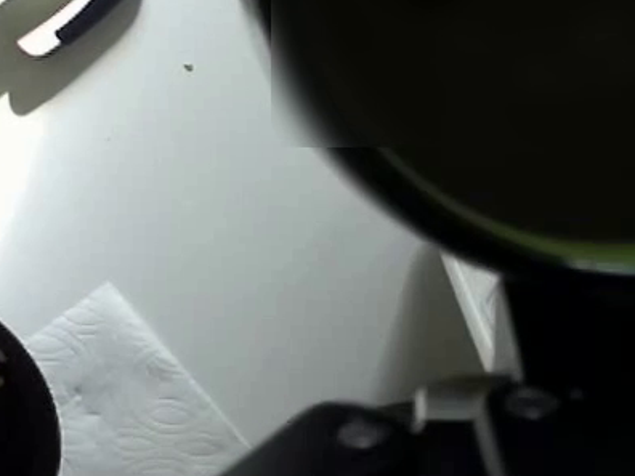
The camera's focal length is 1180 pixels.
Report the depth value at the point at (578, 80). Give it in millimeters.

Close to 185 millimeters.

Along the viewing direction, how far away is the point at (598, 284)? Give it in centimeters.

The depth is 15.5 centimeters.

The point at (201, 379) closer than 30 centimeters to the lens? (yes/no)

no

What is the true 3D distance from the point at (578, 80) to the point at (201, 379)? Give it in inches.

They're about 20.6 inches apart.

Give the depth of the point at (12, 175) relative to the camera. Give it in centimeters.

It's roughly 64.9 centimeters from the lens.

